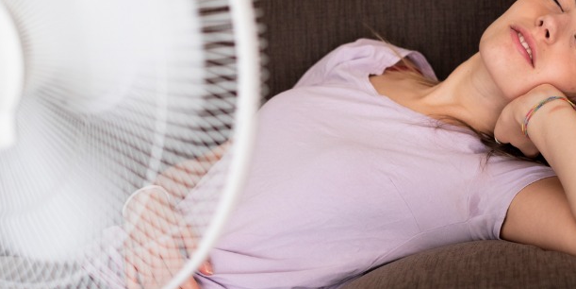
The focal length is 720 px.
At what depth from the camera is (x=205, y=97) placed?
55cm

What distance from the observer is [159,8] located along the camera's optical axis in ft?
1.75

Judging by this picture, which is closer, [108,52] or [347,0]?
[108,52]

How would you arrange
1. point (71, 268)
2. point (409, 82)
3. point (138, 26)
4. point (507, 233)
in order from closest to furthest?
point (138, 26) → point (71, 268) → point (507, 233) → point (409, 82)

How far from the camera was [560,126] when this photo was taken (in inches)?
40.8

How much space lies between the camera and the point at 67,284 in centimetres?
66

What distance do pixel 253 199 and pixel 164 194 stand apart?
0.59 meters

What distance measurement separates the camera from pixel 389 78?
4.68 ft

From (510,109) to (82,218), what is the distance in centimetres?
76

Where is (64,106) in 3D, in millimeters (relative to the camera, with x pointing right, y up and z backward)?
(-196, 34, -627)

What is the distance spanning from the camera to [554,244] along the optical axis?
99 cm

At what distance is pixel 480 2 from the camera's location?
5.02 feet

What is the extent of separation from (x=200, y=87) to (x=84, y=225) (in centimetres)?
20

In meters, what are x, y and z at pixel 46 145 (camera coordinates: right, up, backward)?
(-0.22, 0.00, -0.65)

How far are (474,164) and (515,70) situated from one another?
172 millimetres

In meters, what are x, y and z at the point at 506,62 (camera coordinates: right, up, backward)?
(0.36, 0.13, -1.18)

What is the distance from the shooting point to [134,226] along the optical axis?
623mm

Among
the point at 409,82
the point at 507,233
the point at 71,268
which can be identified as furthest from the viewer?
the point at 409,82

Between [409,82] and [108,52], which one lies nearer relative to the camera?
[108,52]

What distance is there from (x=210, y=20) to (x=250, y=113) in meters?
0.08

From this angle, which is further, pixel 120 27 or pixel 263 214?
pixel 263 214

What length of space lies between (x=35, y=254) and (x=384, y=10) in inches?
42.4

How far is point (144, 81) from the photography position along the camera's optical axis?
56cm
